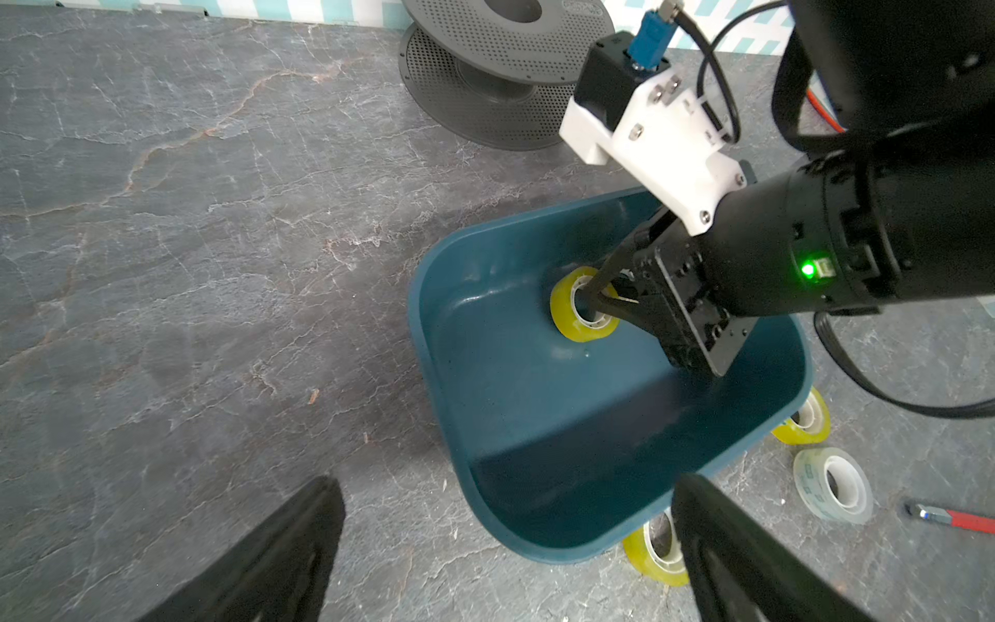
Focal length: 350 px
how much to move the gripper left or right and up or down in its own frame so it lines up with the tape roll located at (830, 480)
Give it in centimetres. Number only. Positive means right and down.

[25.3, 14.8]

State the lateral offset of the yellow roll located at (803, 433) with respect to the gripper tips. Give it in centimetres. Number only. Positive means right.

22.7

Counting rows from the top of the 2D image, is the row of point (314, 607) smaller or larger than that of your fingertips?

larger

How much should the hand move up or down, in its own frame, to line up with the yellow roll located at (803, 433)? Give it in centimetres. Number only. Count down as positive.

11.4

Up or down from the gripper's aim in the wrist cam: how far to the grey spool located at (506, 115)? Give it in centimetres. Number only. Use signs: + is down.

-8.6

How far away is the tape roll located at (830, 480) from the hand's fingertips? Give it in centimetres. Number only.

31.6

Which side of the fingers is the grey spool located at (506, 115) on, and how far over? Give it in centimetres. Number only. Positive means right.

0.5

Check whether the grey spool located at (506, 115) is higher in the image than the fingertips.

yes

